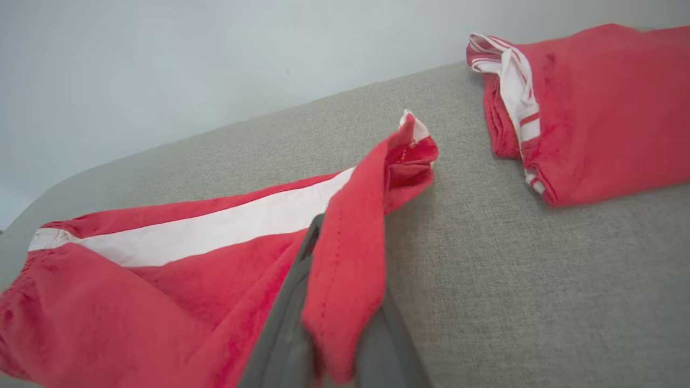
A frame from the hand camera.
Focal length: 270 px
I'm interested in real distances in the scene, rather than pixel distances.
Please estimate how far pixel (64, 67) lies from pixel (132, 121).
14.5 centimetres
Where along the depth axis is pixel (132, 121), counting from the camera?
57.4 centimetres
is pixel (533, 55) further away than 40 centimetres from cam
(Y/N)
N
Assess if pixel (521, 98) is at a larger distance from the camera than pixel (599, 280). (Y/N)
Y
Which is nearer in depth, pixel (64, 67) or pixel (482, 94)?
Pixel (482, 94)
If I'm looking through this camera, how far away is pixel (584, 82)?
16.8 centimetres
